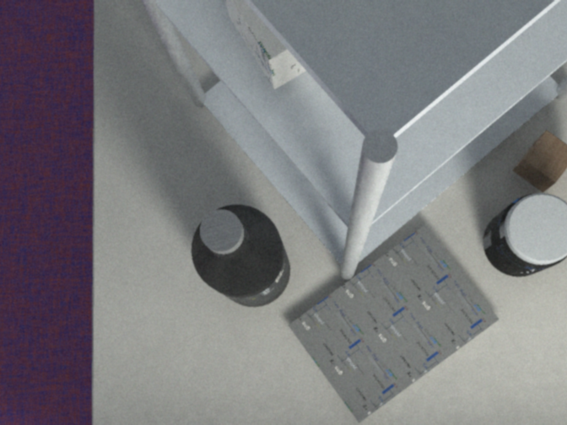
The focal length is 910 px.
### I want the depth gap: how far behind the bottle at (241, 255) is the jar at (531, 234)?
0.122 meters.

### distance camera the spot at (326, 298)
0.917 meters.

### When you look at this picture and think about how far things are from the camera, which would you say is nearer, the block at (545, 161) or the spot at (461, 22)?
The spot at (461, 22).

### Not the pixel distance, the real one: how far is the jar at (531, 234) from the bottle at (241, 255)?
0.281 meters.

